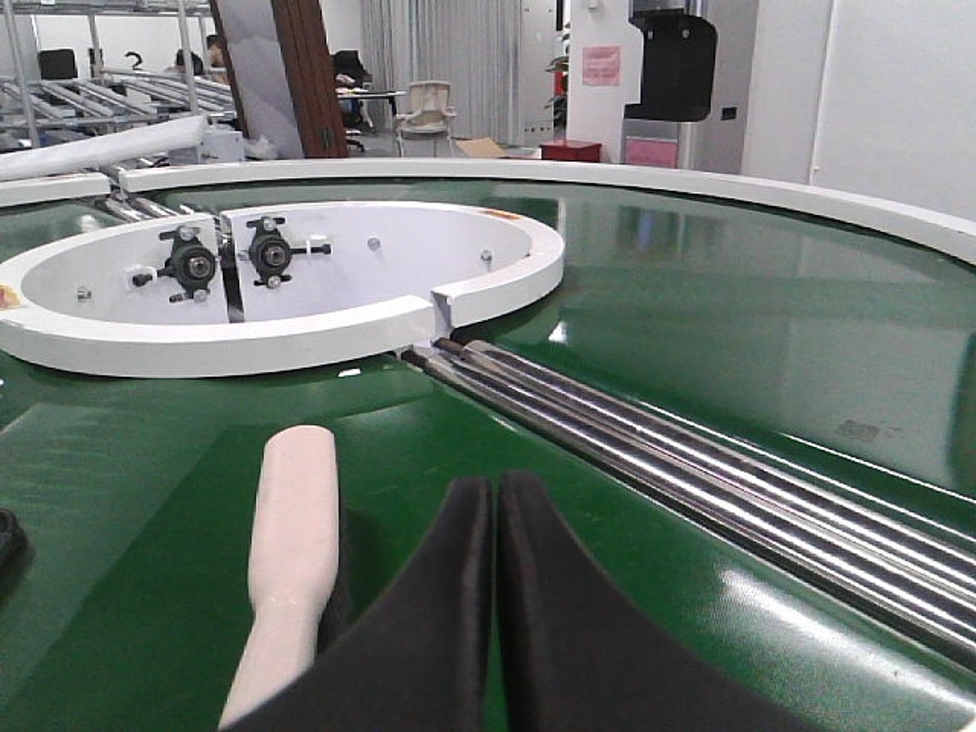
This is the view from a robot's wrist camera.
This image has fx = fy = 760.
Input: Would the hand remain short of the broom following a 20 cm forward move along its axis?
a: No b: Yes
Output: a
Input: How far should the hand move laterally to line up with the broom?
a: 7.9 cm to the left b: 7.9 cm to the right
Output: a
